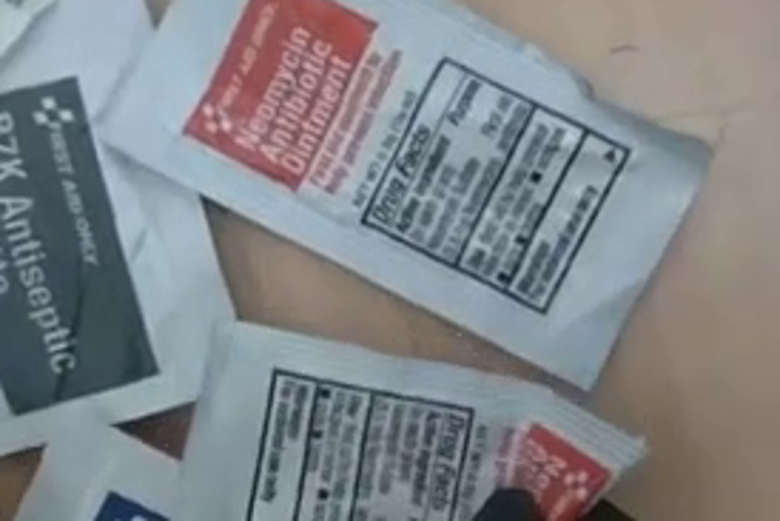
For a two-finger grasp, how wide is the red-printed packet at pixel (331, 98) (meters)?
Answer:
Approximately 0.032m.
How long is the red-printed packet at pixel (331, 98) in actual size (meters)?
Answer:
Maybe 0.062m.
Kindly provide the distance between the orange label at pixel (274, 98) and the red-printed packet at pixel (331, 98). Report lengths in meters.
Answer:
Estimated: 0.006m.
Give me the depth of the orange label at pixel (274, 98). Report lengths in meters.
Answer:
It's about 0.104m away.
Estimate the camera's range to the red-printed packet at pixel (331, 98). Report lengths in meters.
Answer:
Around 0.104m.
